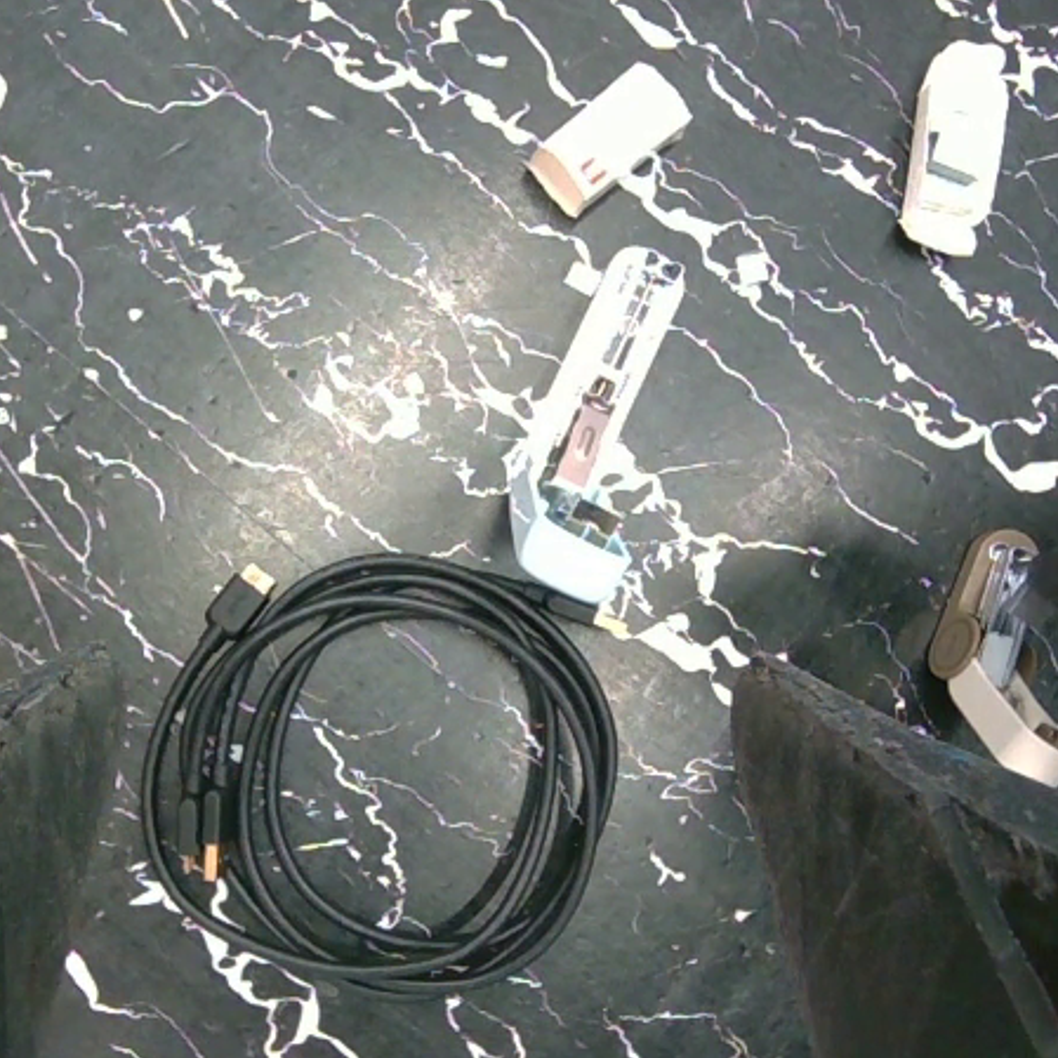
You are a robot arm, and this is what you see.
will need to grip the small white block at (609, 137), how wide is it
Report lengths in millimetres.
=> I'd say 29 mm.
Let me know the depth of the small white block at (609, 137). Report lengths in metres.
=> That's 0.370 m.
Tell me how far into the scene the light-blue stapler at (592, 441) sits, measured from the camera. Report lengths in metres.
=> 0.338 m, roughly.
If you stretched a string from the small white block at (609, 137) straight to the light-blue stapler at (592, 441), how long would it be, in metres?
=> It's about 0.119 m.
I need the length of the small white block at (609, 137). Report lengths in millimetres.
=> About 60 mm, I think.
